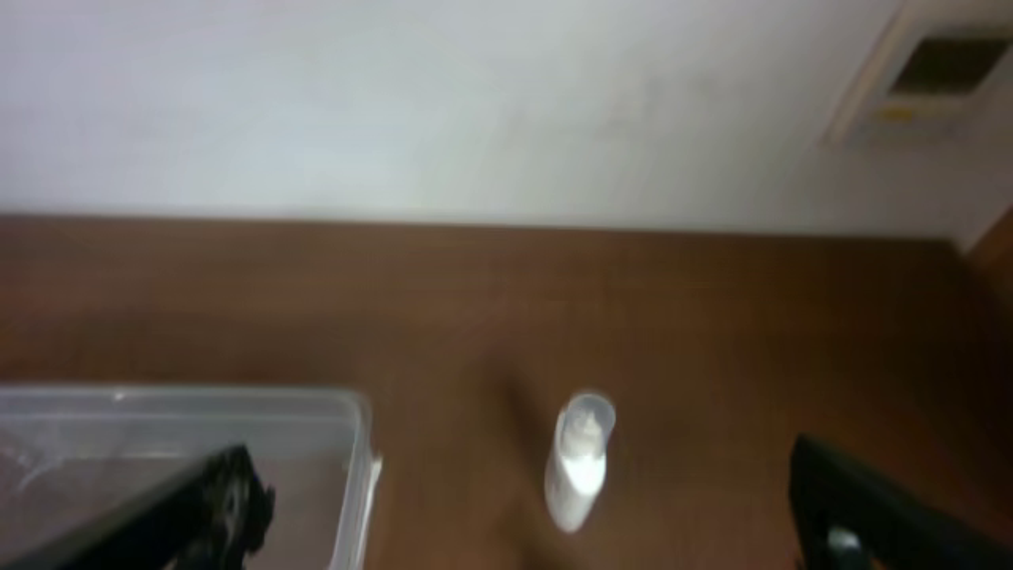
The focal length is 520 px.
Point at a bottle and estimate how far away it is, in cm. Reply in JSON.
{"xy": [575, 472], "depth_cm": 33.5}
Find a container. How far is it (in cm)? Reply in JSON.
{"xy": [97, 442], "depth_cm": 42.5}
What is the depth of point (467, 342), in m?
0.513
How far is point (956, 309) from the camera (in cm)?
56.0
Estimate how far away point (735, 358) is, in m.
0.510
